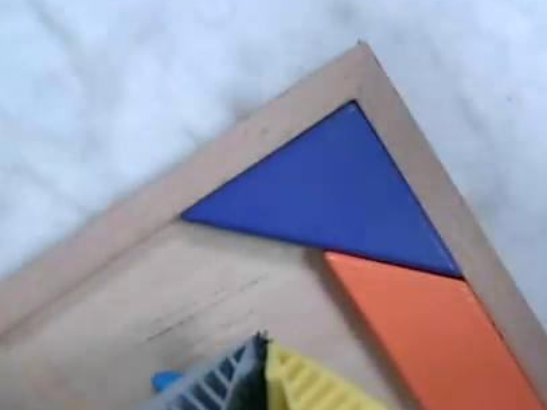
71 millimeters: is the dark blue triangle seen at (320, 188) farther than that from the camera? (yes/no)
yes
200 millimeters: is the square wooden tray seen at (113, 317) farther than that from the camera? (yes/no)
no
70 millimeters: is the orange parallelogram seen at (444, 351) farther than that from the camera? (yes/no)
yes
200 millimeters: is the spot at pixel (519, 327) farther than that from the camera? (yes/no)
no
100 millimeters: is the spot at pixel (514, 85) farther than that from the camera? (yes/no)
yes
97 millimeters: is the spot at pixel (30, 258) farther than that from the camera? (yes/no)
yes
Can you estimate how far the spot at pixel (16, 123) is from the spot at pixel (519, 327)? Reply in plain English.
About 128 millimeters, straight-line.
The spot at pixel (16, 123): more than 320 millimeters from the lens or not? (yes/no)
no
